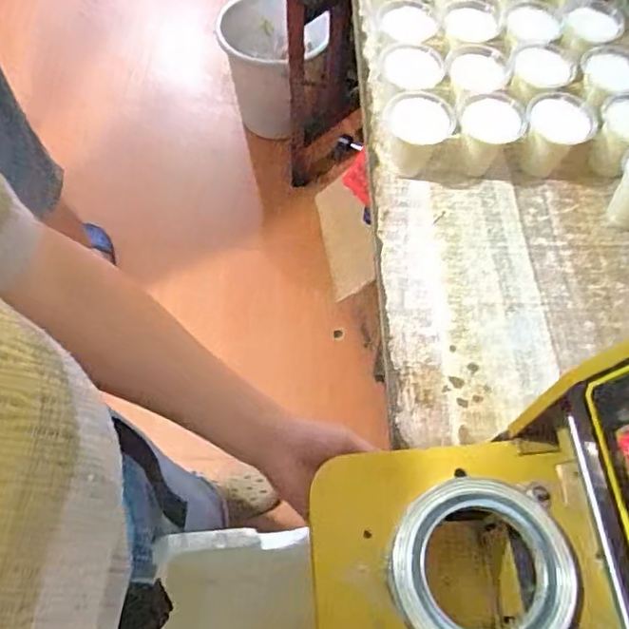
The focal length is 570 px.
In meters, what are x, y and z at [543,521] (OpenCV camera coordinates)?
(0.168, 0.152, 0.422)

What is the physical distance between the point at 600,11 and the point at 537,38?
0.10m

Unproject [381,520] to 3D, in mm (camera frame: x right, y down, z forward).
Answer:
(51, 158, 442)

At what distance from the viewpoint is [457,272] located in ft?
2.45

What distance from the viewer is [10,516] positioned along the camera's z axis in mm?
225

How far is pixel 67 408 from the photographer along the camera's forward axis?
260 mm

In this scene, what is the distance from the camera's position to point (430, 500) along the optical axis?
44.3 centimetres

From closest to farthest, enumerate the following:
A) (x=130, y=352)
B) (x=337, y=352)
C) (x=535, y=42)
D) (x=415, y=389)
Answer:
1. (x=130, y=352)
2. (x=415, y=389)
3. (x=535, y=42)
4. (x=337, y=352)

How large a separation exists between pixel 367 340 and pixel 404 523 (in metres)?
1.01

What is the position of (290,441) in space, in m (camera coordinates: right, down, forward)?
(-0.021, 0.108, 0.490)

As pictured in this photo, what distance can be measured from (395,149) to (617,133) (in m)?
0.30

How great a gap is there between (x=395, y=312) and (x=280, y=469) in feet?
0.96

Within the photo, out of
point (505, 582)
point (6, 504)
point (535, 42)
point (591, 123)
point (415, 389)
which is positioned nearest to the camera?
point (6, 504)

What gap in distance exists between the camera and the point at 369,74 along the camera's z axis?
91.0cm

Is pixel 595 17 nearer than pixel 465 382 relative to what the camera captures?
No

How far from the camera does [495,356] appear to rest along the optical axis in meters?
0.69

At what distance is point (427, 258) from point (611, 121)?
313mm

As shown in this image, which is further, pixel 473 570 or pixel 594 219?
pixel 594 219

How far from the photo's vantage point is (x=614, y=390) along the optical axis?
1.115 ft

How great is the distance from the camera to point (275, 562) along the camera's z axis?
803 mm

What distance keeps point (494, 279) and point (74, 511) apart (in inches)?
24.15

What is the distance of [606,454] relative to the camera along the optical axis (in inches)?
13.41

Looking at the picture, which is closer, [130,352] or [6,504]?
[6,504]
